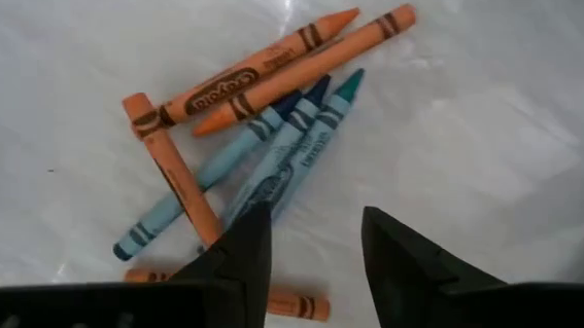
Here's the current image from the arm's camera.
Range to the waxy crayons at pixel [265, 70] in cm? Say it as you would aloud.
Thirteen centimetres.
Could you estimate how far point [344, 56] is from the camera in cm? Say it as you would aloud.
Thirteen centimetres.
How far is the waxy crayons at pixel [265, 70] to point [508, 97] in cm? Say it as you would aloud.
Ten centimetres.
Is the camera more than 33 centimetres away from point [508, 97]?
No.
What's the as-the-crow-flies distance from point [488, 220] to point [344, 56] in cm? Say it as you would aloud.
Ten centimetres.
